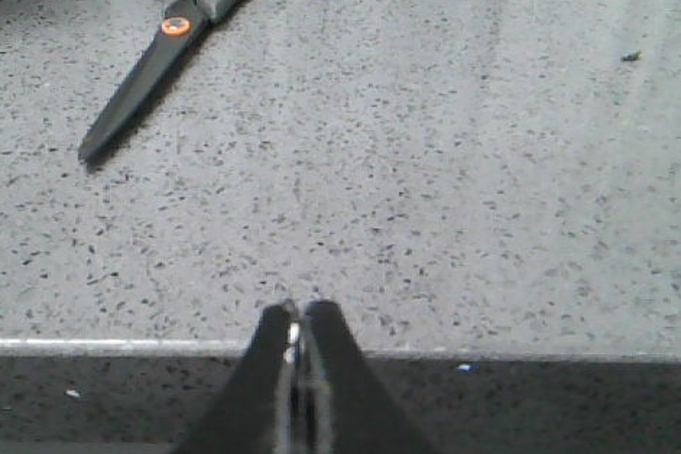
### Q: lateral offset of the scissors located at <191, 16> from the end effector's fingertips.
left: 41 millimeters

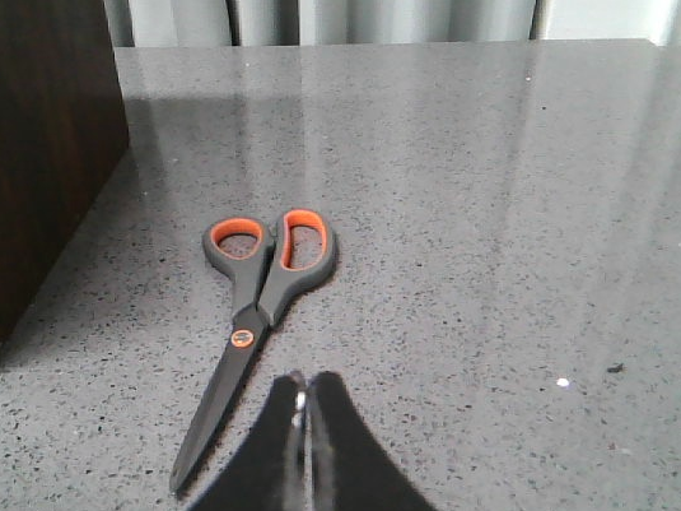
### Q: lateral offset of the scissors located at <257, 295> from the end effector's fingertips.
left: 23 millimeters

